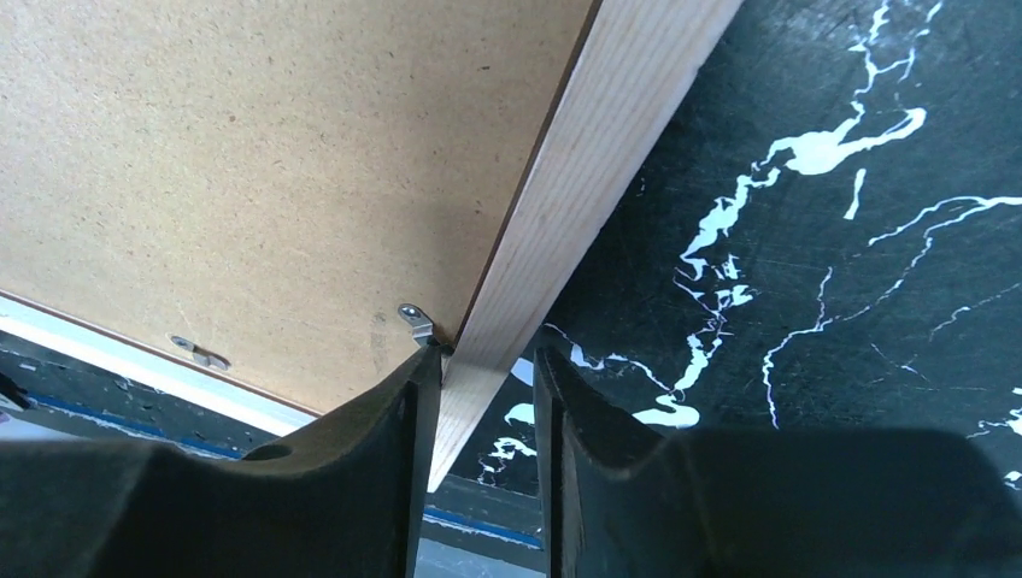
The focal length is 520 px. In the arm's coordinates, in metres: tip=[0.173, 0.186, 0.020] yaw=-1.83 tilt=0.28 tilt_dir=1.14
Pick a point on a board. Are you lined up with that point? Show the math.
Board: at (264, 157)
Going straight down, the gripper lands at: (484, 356)
Offset right in the picture ~ -0.050 m
Offset up in the picture ~ 0.056 m
Picture right, in the arm's axes = (cos(yaw), sin(yaw)) = (cos(-1.83), sin(-1.83)) = (-0.256, -0.967)
Picture up, in the arm's axes = (-sin(yaw), cos(yaw)) = (0.967, -0.256)
Move = offset right * picture right + offset up * picture up = -0.050 * (-0.256, -0.967) + 0.056 * (0.967, -0.256) = (0.067, 0.034) m
New position = tip + move = (0.173, 0.186) + (0.067, 0.034) = (0.240, 0.220) m
Distance to move = sqrt(0.067**2 + 0.034**2) = 0.075 m
Lined up (within 0.02 m)? 0.075 >= 0.02, so no
